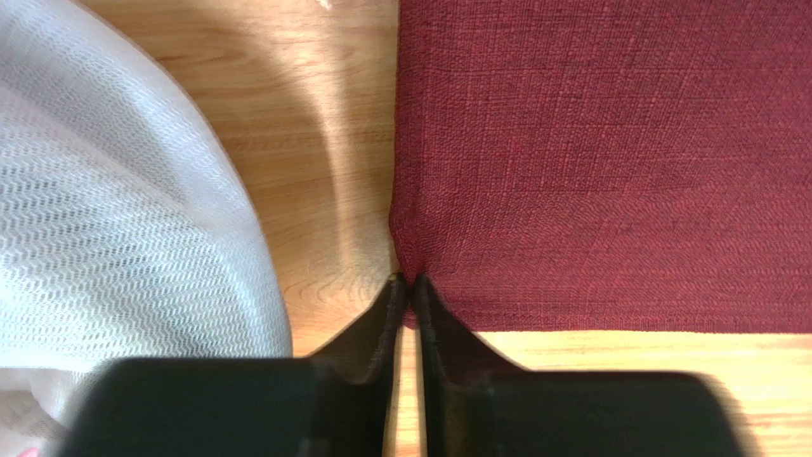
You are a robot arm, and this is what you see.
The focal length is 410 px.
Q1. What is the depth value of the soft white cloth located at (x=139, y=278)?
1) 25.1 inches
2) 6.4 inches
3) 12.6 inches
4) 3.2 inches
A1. 4

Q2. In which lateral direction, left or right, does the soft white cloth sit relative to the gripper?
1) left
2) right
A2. 1

